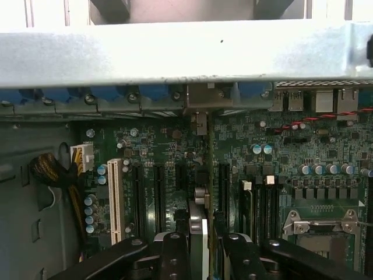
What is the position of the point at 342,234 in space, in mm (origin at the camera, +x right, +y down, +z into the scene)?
(152, 89, 220)

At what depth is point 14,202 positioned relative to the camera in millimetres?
144

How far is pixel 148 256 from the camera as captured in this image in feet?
0.315

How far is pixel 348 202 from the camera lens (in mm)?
219

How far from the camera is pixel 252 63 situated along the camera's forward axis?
65mm

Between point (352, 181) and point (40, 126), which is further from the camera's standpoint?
point (352, 181)

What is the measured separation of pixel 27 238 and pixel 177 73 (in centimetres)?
16.4

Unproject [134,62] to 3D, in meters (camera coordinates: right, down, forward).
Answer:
(-0.015, -0.023, 0.065)

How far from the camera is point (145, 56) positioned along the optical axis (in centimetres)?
6.5

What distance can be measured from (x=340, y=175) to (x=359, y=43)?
0.189 metres

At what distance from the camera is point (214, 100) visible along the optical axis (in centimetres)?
10.7

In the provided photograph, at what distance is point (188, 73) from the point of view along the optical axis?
65 millimetres

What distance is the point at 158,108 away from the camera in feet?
0.355

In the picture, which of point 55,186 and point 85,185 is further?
point 85,185

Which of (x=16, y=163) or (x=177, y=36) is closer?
(x=177, y=36)

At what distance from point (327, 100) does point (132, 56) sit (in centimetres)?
17.8

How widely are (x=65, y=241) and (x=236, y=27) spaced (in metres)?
0.218
